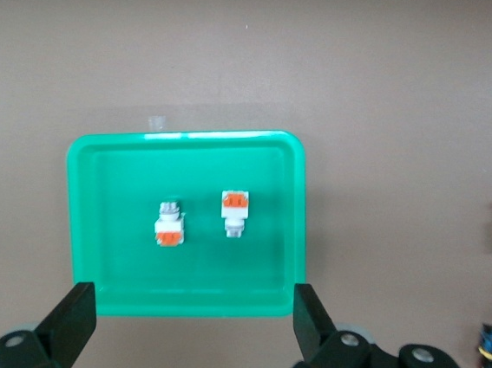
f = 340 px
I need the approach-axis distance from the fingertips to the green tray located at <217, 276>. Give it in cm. 33.0 cm
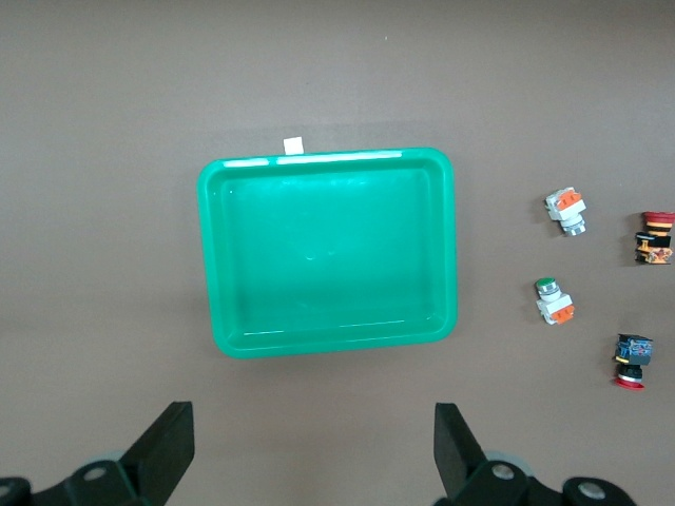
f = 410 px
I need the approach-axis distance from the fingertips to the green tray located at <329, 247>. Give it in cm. 40.6 cm
